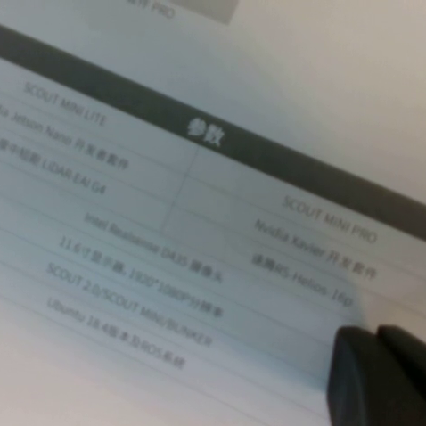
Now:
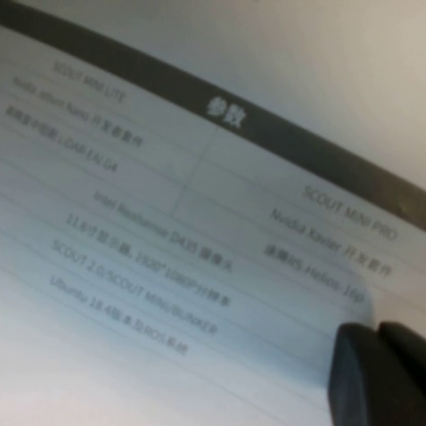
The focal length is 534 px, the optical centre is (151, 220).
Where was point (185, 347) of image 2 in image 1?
[182, 360]
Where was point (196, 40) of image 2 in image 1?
[178, 57]
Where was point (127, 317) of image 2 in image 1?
[124, 334]
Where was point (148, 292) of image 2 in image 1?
[143, 308]
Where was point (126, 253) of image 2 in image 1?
[120, 271]
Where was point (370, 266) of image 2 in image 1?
[355, 270]
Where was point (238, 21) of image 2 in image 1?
[218, 38]
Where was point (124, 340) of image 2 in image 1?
[119, 354]
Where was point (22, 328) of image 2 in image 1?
[17, 346]
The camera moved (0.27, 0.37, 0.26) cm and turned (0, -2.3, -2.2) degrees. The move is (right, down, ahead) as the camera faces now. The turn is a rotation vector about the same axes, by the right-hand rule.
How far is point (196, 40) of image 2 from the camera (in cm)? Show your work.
In image 1: (178, 57)
Lens distortion: small
With the camera's turn undone = (178, 57) rotated by (0, 2.3, 2.2) degrees = (206, 58)
Parallax in y = 58 - 40 = 18 px
Pixels from centre = 58 - 220 = -162 px
Depth = (focal length * move down - pixels from centre * move ahead) / parallax = (534 * 0.37 - (-162) * 0.26) / 18 = (197.58 - (-42.12)) / 18 = 239.7 / 18 = 13.3 cm
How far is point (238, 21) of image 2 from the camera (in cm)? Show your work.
In image 1: (218, 38)
Lens distortion: small
With the camera's turn undone = (218, 38) rotated by (0, 2.3, 2.2) degrees = (247, 40)
Parallax in y = 40 - 21 = 19 px
Pixels from centre = 40 - 220 = -180 px
Depth = (focal length * move down - pixels from centre * move ahead) / parallax = (534 * 0.37 - (-180) * 0.26) / 19 = (197.58 - (-46.8)) / 19 = 244.38 / 19 = 12.9 cm
